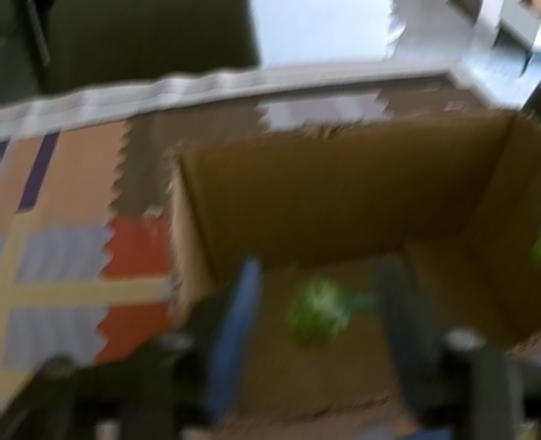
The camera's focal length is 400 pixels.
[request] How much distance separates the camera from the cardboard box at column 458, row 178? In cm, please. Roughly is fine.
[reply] 26 centimeters
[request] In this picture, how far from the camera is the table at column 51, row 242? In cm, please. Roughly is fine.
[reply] 35 centimeters
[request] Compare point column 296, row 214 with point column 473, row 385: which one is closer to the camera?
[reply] Point column 473, row 385
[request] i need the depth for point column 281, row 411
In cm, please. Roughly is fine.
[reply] 26 centimeters
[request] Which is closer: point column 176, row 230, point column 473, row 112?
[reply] Point column 176, row 230
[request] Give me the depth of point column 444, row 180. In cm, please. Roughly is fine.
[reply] 26 centimeters
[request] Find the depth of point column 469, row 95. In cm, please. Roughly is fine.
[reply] 48 centimeters
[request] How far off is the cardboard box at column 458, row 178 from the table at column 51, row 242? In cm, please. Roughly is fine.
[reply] 37 centimeters
